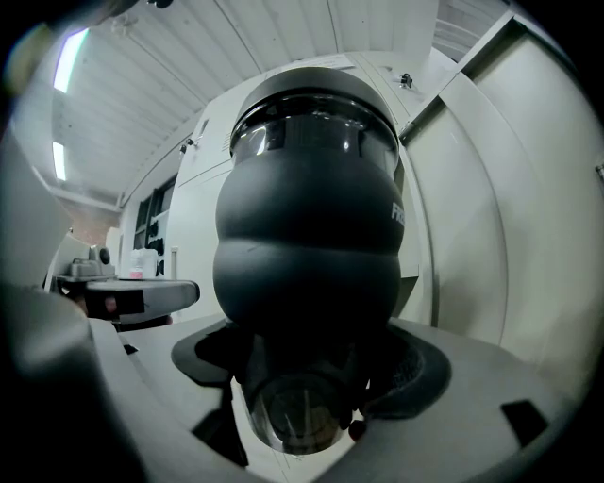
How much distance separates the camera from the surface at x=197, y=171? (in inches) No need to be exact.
12 in
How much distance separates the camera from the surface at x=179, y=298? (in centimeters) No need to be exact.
11 cm
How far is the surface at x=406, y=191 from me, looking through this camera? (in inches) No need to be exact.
9 in
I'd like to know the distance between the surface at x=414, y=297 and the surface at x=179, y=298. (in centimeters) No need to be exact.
36 cm
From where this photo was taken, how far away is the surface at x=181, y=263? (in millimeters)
278 mm
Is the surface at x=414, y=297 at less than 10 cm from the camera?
no
